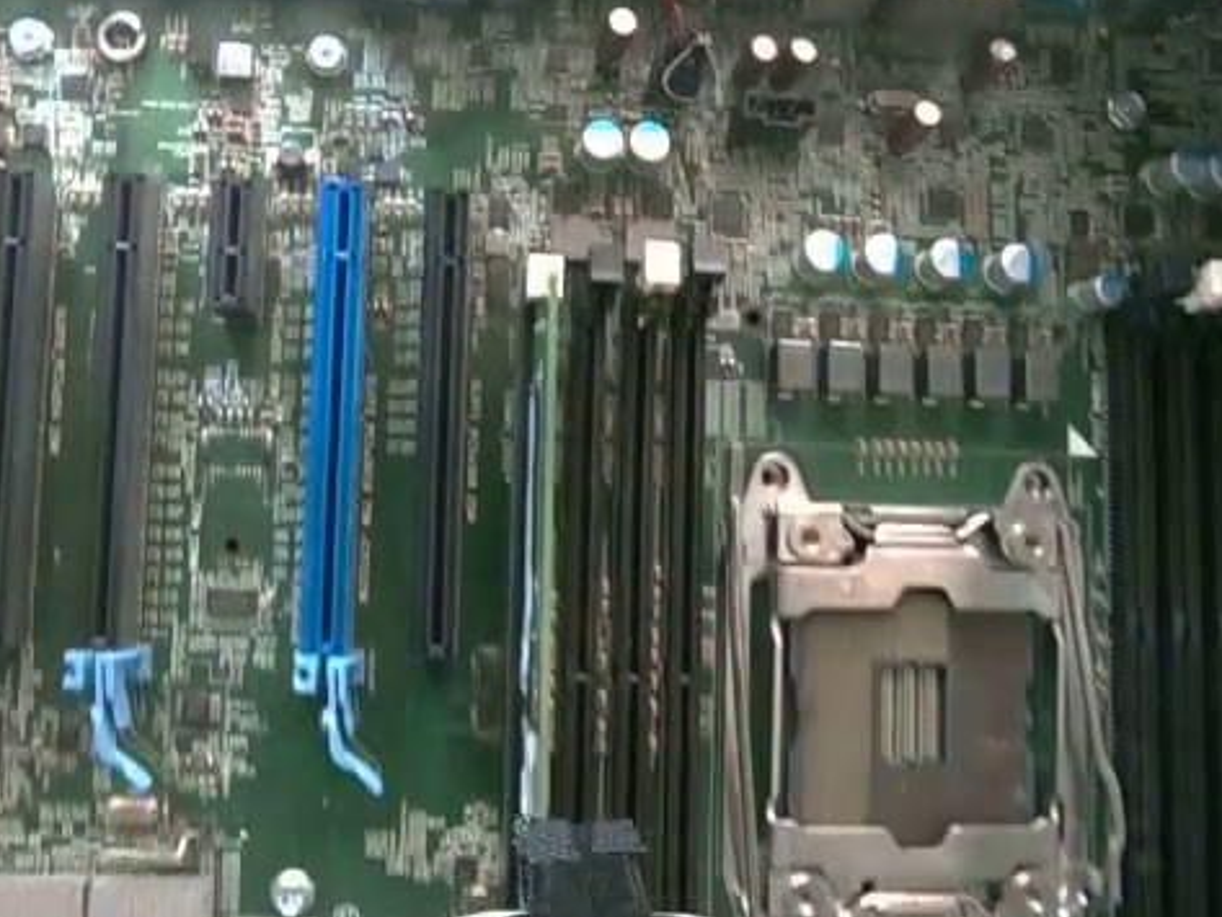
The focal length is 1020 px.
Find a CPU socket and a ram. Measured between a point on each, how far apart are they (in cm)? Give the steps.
CPU socket: at (913, 709), depth ≈ 20.4 cm
Ram: at (538, 541), depth ≈ 19.5 cm
Offset in the image plane ≈ 8.3 cm
Depth offset = 20.4 − 19.5 = 0.9 cm
Straight-line distance = √(offset in the image plane² + depth offset²) = √(8.3² + 0.9²) = 8.3 cm
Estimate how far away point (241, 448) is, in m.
0.20
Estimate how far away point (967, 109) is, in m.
0.22
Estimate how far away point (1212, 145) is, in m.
0.22
